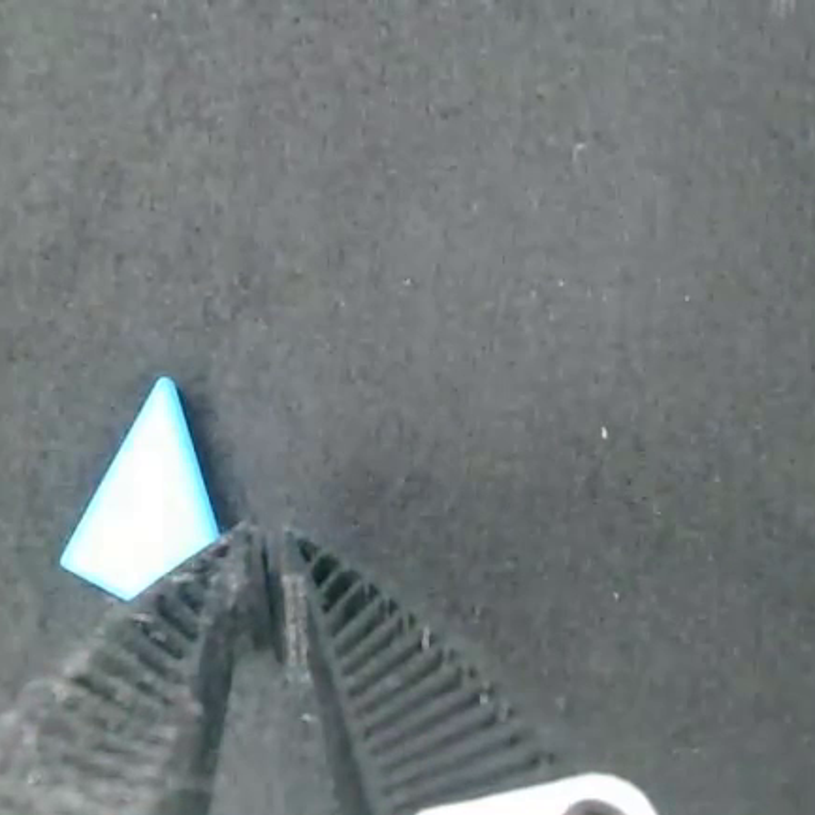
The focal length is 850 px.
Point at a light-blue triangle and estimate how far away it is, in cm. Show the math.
Pixel: (149, 516)
Opposite edges: (107, 468), (216, 528)
Apparent size = √((216 − 107)² + (528 − 468)²) = 124 px
Physical size ≈ 2.1 cm
Distance from the camera = focal length × physical size ÷ apparent size = 850 × 2.1 ÷ 124 = 14.4 cm
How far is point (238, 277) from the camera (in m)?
0.15
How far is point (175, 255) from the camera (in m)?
0.15
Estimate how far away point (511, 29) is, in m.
0.15
